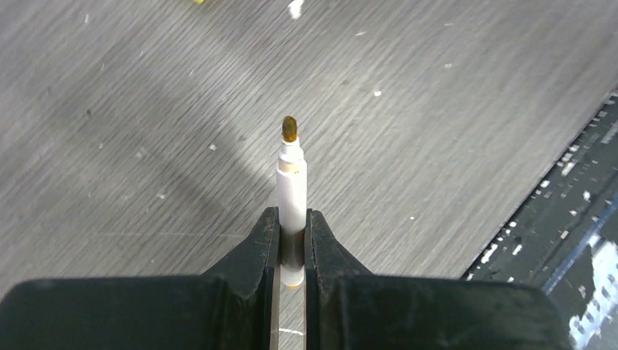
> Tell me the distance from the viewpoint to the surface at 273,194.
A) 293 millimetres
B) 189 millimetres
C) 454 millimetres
B) 189 millimetres
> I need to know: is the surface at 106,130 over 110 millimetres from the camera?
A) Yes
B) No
A) Yes
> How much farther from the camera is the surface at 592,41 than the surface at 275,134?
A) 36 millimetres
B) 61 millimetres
B) 61 millimetres
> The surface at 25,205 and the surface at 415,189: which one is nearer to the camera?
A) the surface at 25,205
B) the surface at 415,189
A) the surface at 25,205
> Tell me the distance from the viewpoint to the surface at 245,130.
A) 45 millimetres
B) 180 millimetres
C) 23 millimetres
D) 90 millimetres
B) 180 millimetres
